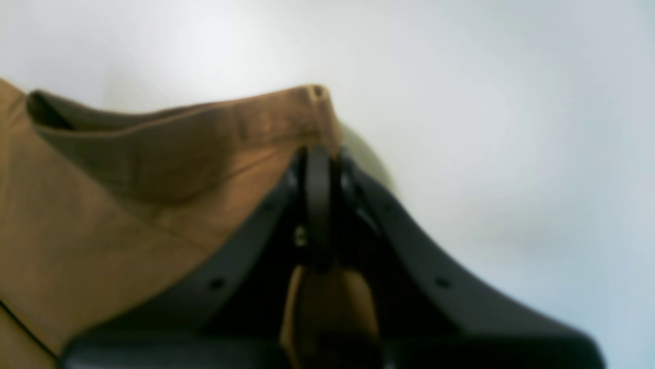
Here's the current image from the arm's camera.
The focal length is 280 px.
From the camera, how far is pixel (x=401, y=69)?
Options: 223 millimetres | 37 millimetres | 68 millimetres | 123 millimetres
123 millimetres
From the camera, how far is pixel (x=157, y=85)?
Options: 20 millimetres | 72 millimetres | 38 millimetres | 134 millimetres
134 millimetres
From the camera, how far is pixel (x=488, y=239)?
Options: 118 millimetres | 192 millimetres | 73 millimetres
118 millimetres
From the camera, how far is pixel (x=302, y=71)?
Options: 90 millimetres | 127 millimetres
127 millimetres
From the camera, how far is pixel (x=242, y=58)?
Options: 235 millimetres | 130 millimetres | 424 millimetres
130 millimetres
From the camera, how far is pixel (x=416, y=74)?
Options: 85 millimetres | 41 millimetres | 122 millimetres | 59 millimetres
122 millimetres
